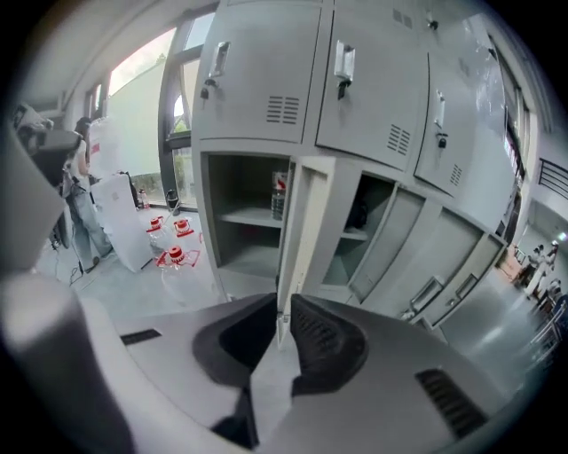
Estimate the depth separation of the spot at pixel [211, 249] relative to the spot at pixel [260, 303]. I need it in cm. Just the number. 34.8
Okay, the spot at pixel [392, 195] versus the spot at pixel [264, 102]: which one's closer to the camera? spot at pixel [264, 102]
The spot at pixel [375, 141] vs the spot at pixel [395, 230], which is nearer the lens? spot at pixel [375, 141]
How far do you reckon the spot at pixel [260, 303] is from the spot at pixel [375, 141], in cm? Just the number. 36.6
How much distance separates the camera from the spot at pixel [371, 274], in cm? Just the number. 40.0
